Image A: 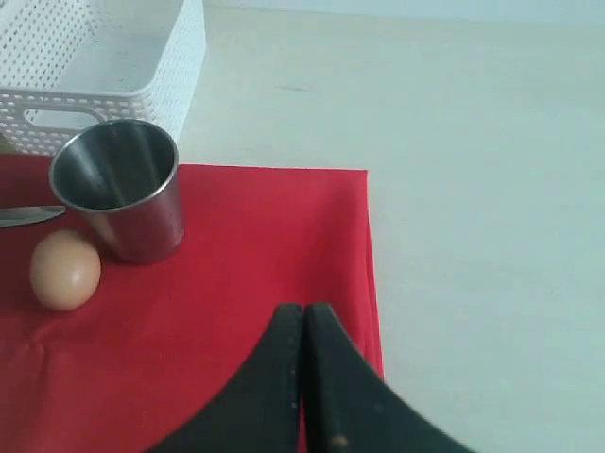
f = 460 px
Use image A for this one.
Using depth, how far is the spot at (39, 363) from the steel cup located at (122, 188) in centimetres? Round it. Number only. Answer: 13
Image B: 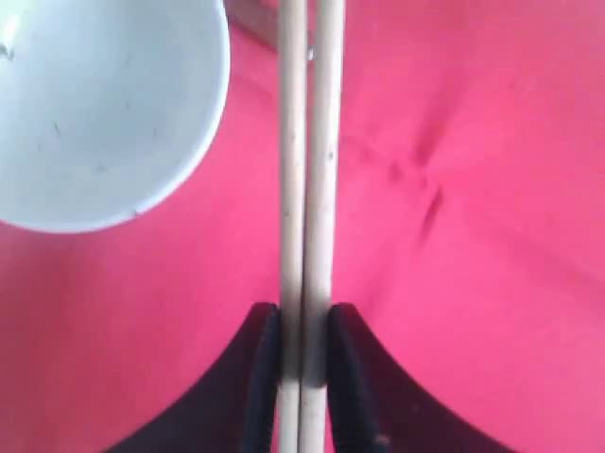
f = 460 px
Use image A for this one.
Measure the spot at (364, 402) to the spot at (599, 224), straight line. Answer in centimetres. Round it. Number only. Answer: 38
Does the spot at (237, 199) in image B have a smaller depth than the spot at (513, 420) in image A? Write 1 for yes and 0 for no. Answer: 1
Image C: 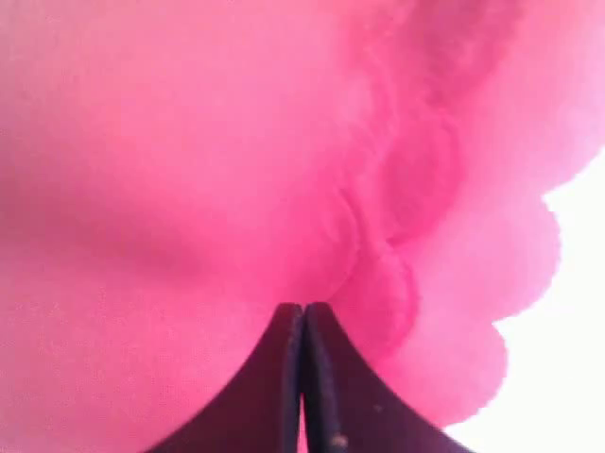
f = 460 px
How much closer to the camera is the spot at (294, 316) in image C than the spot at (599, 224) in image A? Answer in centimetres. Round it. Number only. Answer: 27
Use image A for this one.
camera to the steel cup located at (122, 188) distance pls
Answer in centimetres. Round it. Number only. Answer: 35
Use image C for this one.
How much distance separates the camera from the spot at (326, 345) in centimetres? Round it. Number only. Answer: 9
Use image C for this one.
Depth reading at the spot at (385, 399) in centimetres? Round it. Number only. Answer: 7
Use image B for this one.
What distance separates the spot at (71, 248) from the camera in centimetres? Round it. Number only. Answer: 23
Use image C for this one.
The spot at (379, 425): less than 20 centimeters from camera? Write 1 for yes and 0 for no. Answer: 1
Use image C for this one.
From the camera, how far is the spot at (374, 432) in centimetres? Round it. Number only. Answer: 7
